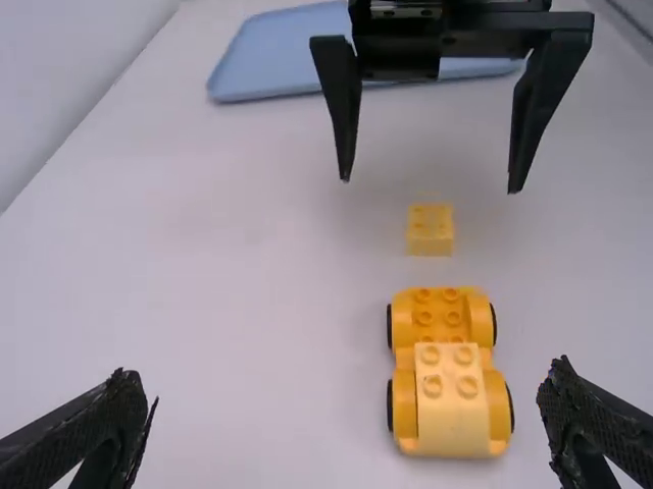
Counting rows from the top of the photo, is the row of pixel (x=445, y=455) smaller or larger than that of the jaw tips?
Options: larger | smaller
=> larger
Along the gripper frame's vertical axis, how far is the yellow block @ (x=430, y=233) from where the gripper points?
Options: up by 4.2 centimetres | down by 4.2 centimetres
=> down by 4.2 centimetres
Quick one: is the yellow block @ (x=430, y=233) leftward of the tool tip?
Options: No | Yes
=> No
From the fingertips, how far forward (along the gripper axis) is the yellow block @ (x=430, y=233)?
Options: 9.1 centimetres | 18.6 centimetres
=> 18.6 centimetres
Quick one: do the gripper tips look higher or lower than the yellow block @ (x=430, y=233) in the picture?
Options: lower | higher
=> lower
